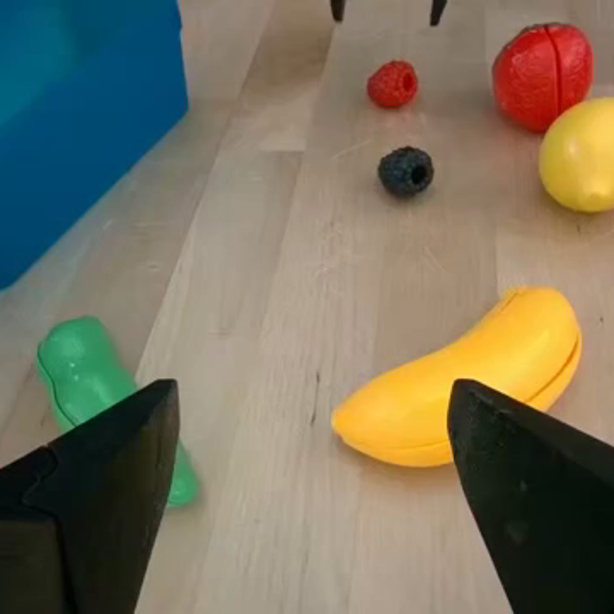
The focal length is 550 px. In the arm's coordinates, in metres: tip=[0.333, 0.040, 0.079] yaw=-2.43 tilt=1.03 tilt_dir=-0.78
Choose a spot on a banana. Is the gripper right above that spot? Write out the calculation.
Banana: pixel (519, 352)
Going straight down, the gripper lands at: (336, 538)
Offset right in the image ≈ 0.061 m
Offset up in the image ≈ 0.044 m
Image right, in the arm's axes = (cos(yaw), sin(yaw)) = (cos(-2.43), sin(-2.43)) = (-0.757, -0.653)
Image up, in the arm's axes = (-sin(yaw), cos(yaw)) = (0.653, -0.757)
Move = offset right * image right + offset up * image up = 0.061 * (-0.757, -0.653) + 0.044 * (0.653, -0.757) = (-0.017, -0.073) m
New position = tip + move = (0.333, 0.040) + (-0.017, -0.073) = (0.316, -0.033) m
Length of the move = sqrt((-0.017)^2 + (-0.073)^2) = 0.075 m
Lined up (within 0.02 m)? 0.075 >= 0.02, so no
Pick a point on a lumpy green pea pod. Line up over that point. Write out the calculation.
Lumpy green pea pod: pixel (89, 382)
Going straight down, the gripper lands at: (336, 538)
Offset right in the image ≈ -0.079 m
Offset up in the image ≈ 0.046 m
Image right, in the arm's axes = (cos(yaw), sin(yaw)) = (cos(-2.43), sin(-2.43)) = (-0.757, -0.653)
Image up, in the arm's axes = (-sin(yaw), cos(yaw)) = (0.653, -0.757)
Move = offset right * image right + offset up * image up = -0.079 * (-0.757, -0.653) + 0.046 * (0.653, -0.757) = (0.090, 0.017) m
New position = tip + move = (0.333, 0.040) + (0.090, 0.017) = (0.423, 0.057) m
Length of the move = sqrt(0.090^2 + 0.017^2) = 0.092 m
Lined up already (within 0.02 m)? 0.092 >= 0.02, so no
